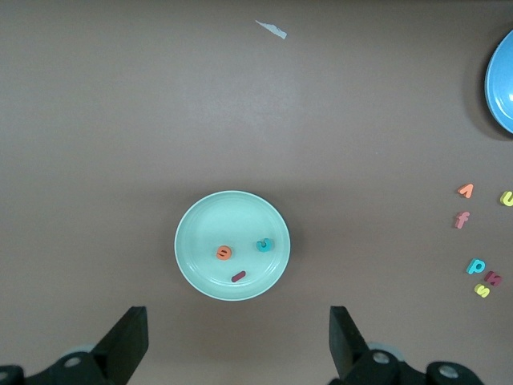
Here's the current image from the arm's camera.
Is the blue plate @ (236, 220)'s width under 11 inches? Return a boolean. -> True
